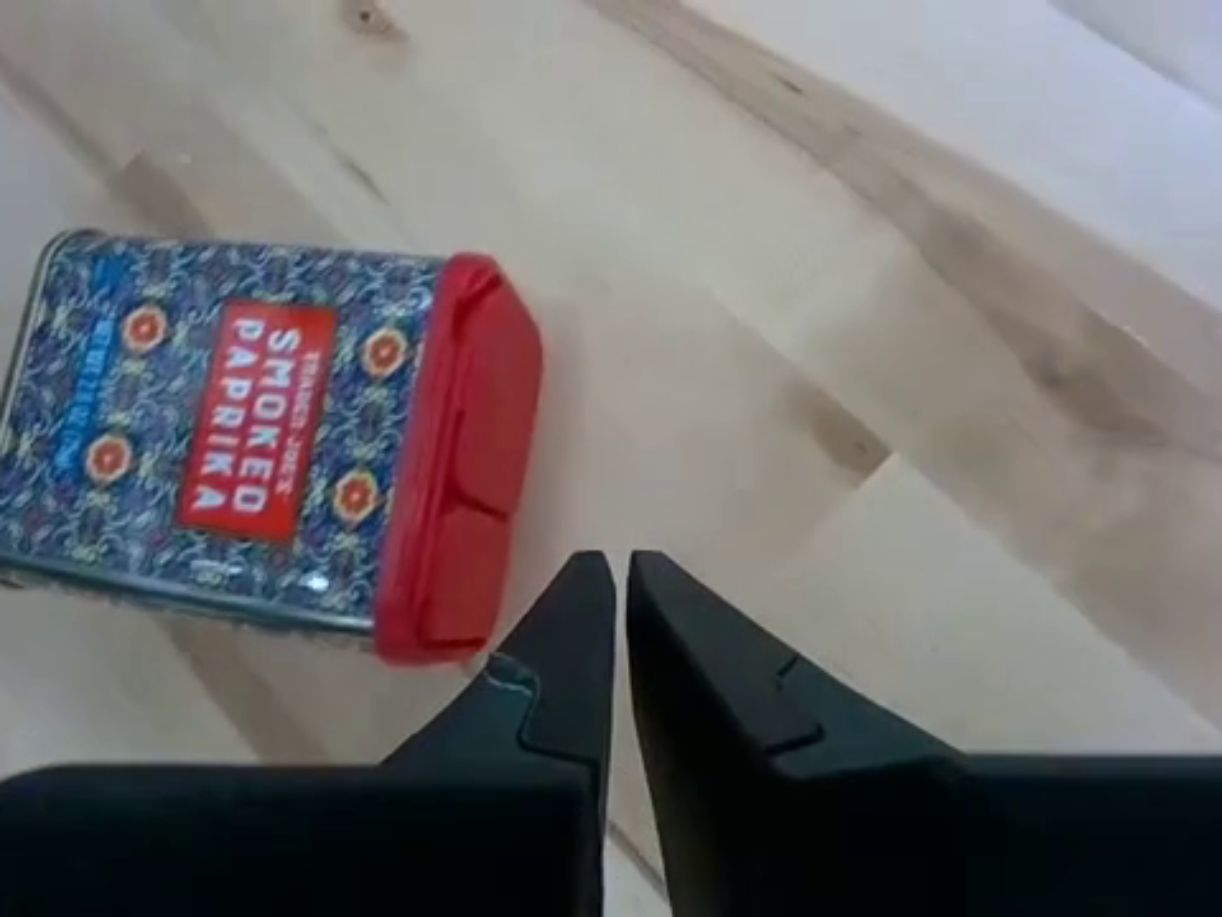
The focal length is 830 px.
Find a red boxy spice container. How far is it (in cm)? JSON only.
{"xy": [260, 447], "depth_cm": 12.9}
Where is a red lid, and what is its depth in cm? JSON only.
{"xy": [464, 459], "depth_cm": 13.2}
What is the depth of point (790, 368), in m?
0.16
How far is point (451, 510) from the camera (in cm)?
13.1
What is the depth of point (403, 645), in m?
0.12
